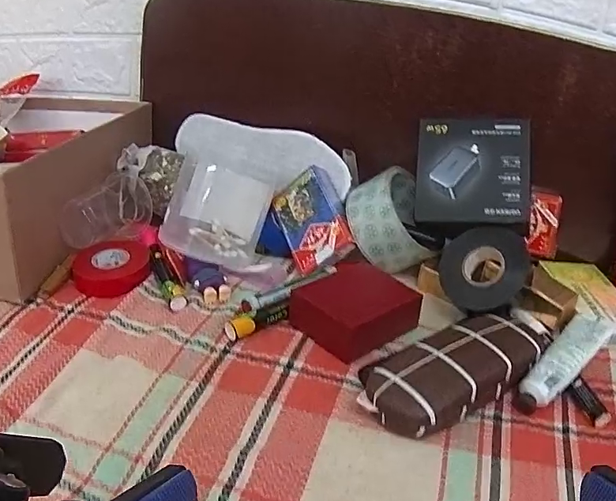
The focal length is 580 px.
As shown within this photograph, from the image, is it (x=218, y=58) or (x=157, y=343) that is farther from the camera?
(x=218, y=58)

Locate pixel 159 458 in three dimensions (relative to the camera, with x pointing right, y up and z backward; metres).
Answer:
(-0.093, -0.122, -0.334)

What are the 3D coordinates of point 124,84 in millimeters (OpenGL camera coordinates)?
(-224, 202, -674)

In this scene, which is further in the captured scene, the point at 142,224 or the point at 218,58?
the point at 218,58

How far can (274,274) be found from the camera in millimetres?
515

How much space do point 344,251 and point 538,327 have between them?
180 millimetres

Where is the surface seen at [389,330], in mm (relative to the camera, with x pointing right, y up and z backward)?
(63, -61, -448)

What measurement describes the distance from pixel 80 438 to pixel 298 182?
310mm

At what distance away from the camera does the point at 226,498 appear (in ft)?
1.020

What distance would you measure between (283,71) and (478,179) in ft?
0.755

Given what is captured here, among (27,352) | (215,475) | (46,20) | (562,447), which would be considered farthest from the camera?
(46,20)

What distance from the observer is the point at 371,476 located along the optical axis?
333mm

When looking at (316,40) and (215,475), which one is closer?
(215,475)

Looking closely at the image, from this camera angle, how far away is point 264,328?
46.4cm

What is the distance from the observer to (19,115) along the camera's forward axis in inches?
27.22

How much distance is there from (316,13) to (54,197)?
30.1 cm

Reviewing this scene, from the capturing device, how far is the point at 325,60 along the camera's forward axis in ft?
1.867

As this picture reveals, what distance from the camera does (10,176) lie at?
1.426ft

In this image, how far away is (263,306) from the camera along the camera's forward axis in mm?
470

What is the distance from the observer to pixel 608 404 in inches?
15.43

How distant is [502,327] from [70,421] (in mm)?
318

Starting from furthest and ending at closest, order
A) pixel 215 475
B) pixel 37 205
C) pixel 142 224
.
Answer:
pixel 142 224, pixel 37 205, pixel 215 475

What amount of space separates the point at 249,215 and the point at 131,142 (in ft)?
0.589
